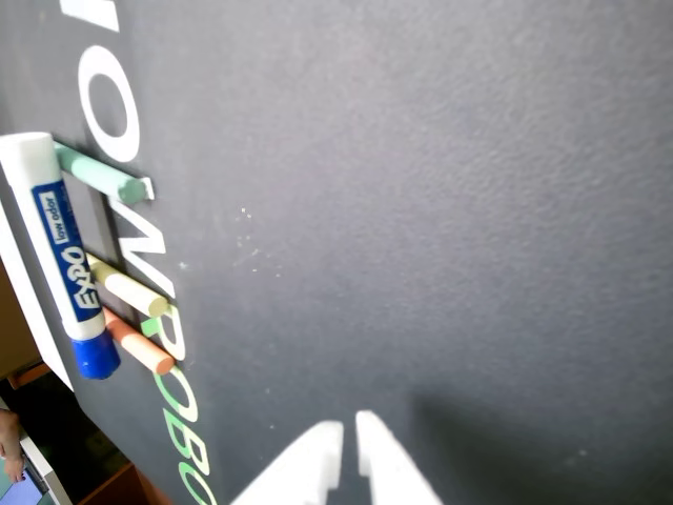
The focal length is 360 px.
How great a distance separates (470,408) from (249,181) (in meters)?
0.079

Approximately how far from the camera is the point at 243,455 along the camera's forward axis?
0.165 metres

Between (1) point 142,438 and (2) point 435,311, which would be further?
(1) point 142,438

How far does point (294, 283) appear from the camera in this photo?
0.339 feet

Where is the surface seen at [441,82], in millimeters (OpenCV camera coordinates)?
(18, -30, 63)

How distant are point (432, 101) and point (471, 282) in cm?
3.5

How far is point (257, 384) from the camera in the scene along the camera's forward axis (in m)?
0.136

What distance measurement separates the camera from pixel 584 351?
0.211 feet

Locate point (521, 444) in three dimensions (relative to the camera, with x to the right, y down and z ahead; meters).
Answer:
(0.040, 0.040, 0.078)

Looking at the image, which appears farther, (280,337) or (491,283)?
(280,337)

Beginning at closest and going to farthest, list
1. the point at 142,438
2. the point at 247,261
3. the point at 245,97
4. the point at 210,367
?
the point at 245,97, the point at 247,261, the point at 210,367, the point at 142,438

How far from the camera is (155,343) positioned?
0.595 ft

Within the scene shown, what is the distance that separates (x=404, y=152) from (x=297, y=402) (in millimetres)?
91

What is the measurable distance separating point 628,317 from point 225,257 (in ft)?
0.337

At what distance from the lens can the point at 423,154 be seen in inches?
2.71

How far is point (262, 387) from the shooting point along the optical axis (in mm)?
134

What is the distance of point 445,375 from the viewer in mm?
83

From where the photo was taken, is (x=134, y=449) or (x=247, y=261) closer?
(x=247, y=261)

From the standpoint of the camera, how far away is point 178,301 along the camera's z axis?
5.89 inches

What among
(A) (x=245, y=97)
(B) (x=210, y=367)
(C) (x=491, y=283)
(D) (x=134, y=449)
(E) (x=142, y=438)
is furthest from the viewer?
(D) (x=134, y=449)

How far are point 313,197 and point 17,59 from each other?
0.176 meters

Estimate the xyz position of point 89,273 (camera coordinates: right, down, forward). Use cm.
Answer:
(-10.9, 0.7, 16.4)

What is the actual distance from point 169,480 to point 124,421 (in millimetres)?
56
